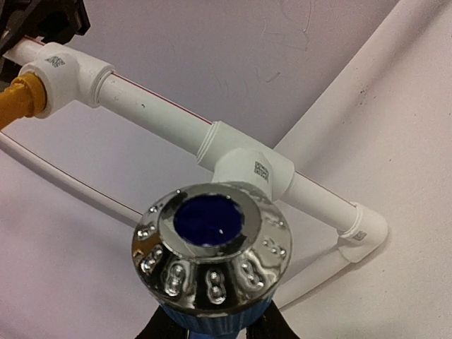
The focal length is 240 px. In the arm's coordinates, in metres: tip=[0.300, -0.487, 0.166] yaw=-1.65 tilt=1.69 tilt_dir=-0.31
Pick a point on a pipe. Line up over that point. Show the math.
Pipe: at (305, 194)
Spot straight below the gripper: (412, 335)
Error right in the picture ≈ 0.044 m, after correcting for the viewing angle (in raw pixels, the point is left of the landing spot)
Error up in the picture ≈ 0.073 m
Picture right, in the arm's axes = (cos(yaw), sin(yaw)) = (cos(-1.65), sin(-1.65)) = (-0.079, -0.997)
Picture up, in the arm's axes = (-sin(yaw), cos(yaw)) = (0.997, -0.079)
Move = error right × picture right + error up × picture up = 0.044 × (-0.079, -0.997) + 0.073 × (0.997, -0.079) = (0.069, -0.050) m
New position = tip + move = (0.300, -0.487) + (0.069, -0.050) = (0.369, -0.537) m
Distance to move = √(0.069² + (-0.050)²) = 0.085 m
Lined up already (within 0.02 m)? 0.085 ≥ 0.02, so no
